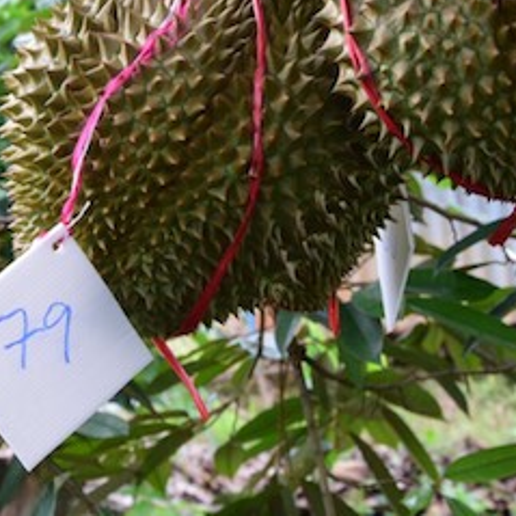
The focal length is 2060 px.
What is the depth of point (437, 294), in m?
1.60
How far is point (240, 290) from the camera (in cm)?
113.9
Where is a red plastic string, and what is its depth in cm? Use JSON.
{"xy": [255, 137], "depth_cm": 107.2}
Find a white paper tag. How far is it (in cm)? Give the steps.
Pixel: (42, 346)
Opposite edges: (14, 452), (70, 238)
Apparent span = √((70 − 14)² + (452 − 238)²) = 221 px
Actual span ≈ 11.4 cm
Depth = focal length × actual span / apparent span = 2060 × 11.4 / 221 = 106.3 cm
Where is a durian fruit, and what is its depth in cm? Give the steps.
Pixel: (195, 143)
Opposite edges: (35, 31), (359, 255)
Apparent span = √((359 − 35)² + (255 − 31)²) = 394 px
Actual span ≈ 21.3 cm
Depth = focal length × actual span / apparent span = 2060 × 21.3 / 394 = 111.4 cm
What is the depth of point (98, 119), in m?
1.09
